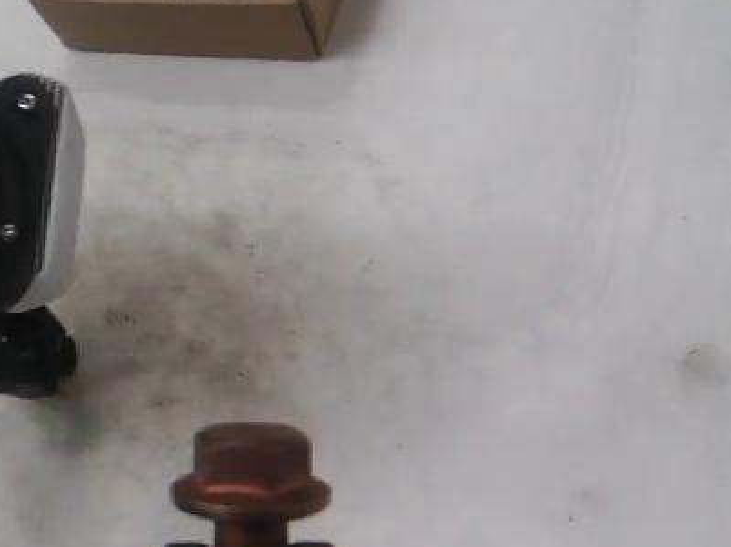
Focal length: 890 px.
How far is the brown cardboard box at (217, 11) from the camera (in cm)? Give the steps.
True span ≈ 15.5 cm
Opposite edges: (39, 11), (337, 11)
Span in pixels = 337 − 39 = 298 px
Distance from the camera = focal length × true span / span in pixels = 890 × 15.5 / 298 = 46.3 cm
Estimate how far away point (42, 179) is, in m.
0.258
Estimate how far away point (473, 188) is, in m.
0.384
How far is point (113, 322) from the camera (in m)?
0.413
